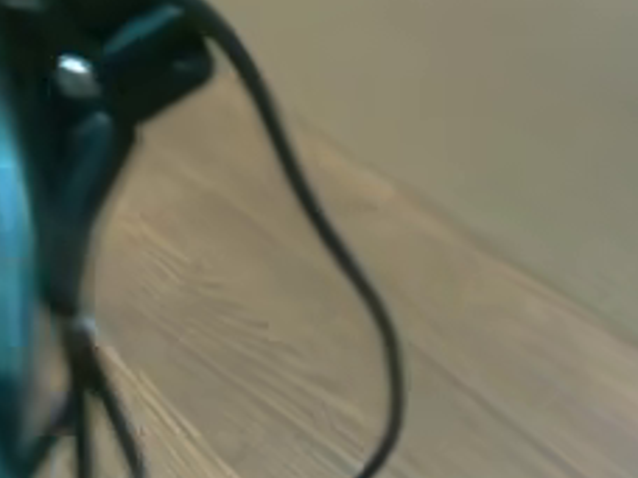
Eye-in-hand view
the surface at <432, 46> camera distance:
0.91 metres.
the surface at <99, 157> z-depth:
0.16 metres.
viewer distance to the surface at <446, 473>:
0.70 metres.
greater camera distance (the surface at <102, 129>, the surface at <619, 118>):
The surface at <619, 118>.
the surface at <250, 138> depth (from camera):
1.03 metres.
